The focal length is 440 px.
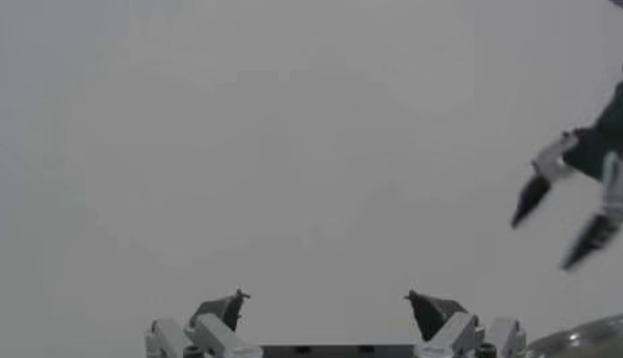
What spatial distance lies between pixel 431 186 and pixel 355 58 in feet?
0.723

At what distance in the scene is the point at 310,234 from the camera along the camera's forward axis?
0.636 m

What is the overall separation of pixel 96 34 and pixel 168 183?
0.252m

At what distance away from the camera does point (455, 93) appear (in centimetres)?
66.8

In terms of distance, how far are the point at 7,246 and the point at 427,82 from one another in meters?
0.665

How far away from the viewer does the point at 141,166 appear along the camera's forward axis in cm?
64.7

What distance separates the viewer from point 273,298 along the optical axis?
24.58 inches

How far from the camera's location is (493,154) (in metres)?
0.656

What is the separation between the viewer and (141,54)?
2.176 ft

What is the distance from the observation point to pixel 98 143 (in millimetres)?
649

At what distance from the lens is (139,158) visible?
648 millimetres

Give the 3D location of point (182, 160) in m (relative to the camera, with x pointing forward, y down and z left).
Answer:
(0.648, -0.026, 0.190)

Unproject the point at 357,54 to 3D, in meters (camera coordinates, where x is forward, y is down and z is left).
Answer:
(0.674, -0.185, -0.068)

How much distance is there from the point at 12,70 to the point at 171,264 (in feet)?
1.236

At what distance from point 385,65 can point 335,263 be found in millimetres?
302

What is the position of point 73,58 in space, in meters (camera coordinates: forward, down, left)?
(0.661, -0.180, 0.357)

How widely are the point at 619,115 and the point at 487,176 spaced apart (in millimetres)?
267

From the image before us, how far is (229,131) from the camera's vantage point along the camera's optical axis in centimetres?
65.4
